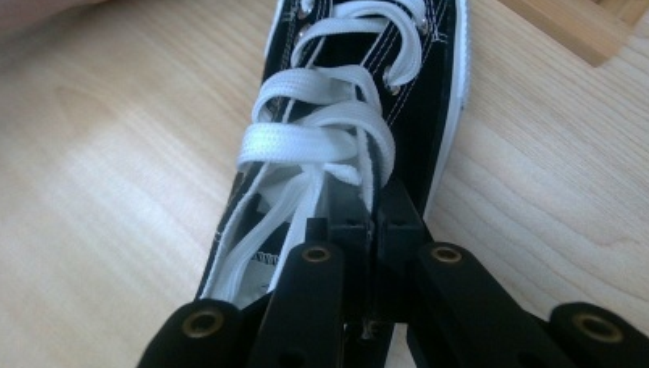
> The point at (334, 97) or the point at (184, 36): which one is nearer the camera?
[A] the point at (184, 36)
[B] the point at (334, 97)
[B] the point at (334, 97)
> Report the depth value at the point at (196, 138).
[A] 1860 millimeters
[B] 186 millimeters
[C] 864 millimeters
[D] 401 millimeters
[B] 186 millimeters
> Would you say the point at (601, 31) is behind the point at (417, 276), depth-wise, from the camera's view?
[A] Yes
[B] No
[A] Yes
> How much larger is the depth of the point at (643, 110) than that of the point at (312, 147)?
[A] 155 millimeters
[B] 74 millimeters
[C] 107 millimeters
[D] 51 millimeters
[B] 74 millimeters
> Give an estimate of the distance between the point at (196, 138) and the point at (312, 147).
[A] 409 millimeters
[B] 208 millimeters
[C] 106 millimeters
[C] 106 millimeters
